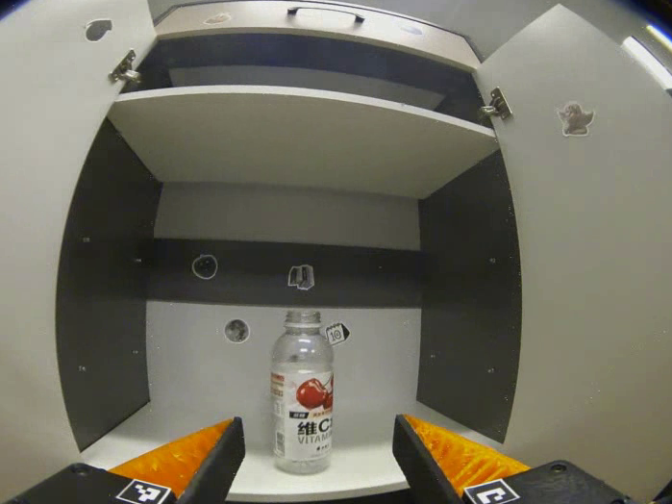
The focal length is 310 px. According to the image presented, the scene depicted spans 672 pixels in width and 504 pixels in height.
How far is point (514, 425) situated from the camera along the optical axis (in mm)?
245

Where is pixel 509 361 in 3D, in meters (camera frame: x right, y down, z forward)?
(0.202, 0.135, 0.293)

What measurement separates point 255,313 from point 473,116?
483mm

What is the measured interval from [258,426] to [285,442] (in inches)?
9.42

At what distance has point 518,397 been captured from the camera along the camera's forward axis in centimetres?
25.7

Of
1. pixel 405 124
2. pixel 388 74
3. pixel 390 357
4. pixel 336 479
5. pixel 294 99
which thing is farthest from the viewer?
pixel 390 357

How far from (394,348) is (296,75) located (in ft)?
1.796

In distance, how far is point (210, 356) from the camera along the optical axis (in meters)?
0.439

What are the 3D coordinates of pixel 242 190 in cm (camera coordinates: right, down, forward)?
(-15.9, -12.3, 50.7)

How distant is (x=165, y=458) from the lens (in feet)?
0.270

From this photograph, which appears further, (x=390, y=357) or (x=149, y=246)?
(x=390, y=357)

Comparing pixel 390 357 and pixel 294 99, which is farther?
pixel 390 357

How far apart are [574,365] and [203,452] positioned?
0.975 ft

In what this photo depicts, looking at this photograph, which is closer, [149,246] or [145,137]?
[145,137]

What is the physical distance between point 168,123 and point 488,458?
43.8 centimetres

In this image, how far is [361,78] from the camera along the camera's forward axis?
42.6 cm

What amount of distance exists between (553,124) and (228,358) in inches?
22.67

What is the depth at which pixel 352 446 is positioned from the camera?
0.318m

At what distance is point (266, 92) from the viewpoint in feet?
0.922

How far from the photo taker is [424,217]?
0.555 metres

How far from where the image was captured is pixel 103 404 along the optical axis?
240 mm

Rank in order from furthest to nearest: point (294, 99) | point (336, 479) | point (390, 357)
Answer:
point (390, 357) → point (294, 99) → point (336, 479)

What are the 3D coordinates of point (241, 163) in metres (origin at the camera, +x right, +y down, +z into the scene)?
(-0.138, -0.155, 0.430)
